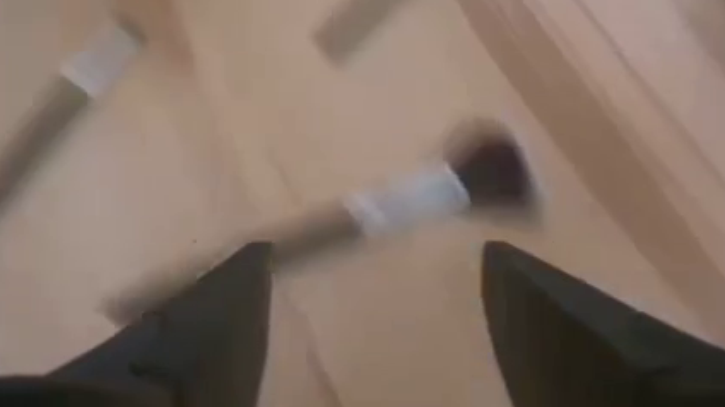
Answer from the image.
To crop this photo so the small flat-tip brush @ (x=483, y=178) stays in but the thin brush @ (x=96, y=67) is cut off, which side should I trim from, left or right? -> left
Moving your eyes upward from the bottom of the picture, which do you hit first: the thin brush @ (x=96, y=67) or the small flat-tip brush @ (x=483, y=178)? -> the small flat-tip brush
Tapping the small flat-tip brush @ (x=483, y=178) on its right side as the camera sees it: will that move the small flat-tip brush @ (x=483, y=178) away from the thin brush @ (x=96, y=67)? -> no
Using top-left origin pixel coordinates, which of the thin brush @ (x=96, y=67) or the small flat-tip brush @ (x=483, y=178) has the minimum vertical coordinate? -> the thin brush
